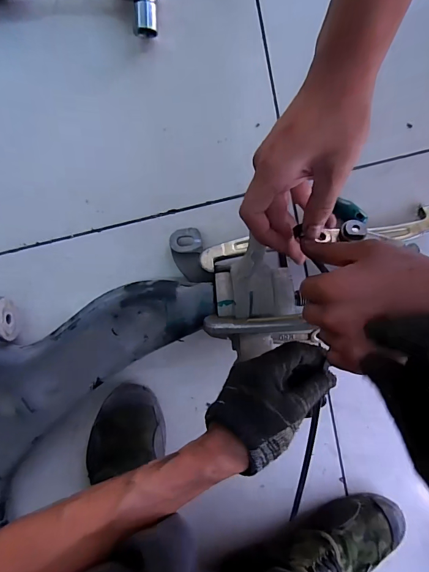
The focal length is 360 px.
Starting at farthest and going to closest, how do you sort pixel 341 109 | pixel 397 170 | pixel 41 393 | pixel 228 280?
pixel 397 170 → pixel 41 393 → pixel 228 280 → pixel 341 109

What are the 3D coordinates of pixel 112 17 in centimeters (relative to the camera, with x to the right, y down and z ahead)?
(-11.8, -30.4, 44.1)

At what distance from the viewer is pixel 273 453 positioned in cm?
30.4

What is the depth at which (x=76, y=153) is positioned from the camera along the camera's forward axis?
442 mm

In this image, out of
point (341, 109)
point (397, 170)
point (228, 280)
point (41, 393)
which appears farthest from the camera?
point (397, 170)

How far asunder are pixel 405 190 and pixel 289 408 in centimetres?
32.5

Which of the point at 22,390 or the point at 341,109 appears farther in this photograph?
the point at 22,390

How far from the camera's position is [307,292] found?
0.307 m

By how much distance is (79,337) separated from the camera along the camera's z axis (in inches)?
16.49

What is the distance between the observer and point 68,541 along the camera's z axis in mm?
252

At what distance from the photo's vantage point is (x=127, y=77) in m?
0.445

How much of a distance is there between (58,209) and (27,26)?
206 millimetres

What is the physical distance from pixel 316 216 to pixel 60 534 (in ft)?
1.091

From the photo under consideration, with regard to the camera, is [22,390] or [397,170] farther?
[397,170]

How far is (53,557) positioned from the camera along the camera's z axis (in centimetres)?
24.4

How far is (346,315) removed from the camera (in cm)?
26.2

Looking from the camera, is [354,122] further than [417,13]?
No

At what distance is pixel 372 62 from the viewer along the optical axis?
28.4cm

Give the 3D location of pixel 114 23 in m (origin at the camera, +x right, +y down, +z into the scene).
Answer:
(-0.116, -0.298, 0.442)

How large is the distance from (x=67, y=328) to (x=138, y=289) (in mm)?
99

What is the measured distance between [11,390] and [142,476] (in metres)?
0.232

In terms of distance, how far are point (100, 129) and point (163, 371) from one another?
0.311 m

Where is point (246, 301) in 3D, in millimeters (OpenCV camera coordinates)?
(32, 18, 372)
